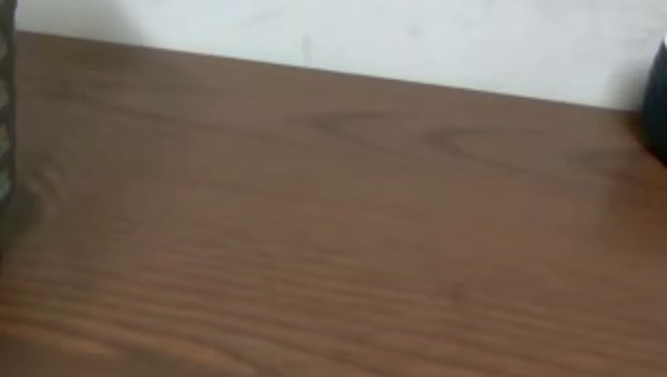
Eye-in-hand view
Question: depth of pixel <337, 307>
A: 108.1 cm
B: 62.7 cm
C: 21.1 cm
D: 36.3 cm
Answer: D

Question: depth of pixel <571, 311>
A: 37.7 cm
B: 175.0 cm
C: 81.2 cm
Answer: A

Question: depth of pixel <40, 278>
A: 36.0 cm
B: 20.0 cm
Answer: A

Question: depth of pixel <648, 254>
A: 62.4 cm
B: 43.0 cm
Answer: B

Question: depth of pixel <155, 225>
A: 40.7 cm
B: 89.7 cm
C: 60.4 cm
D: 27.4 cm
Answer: A

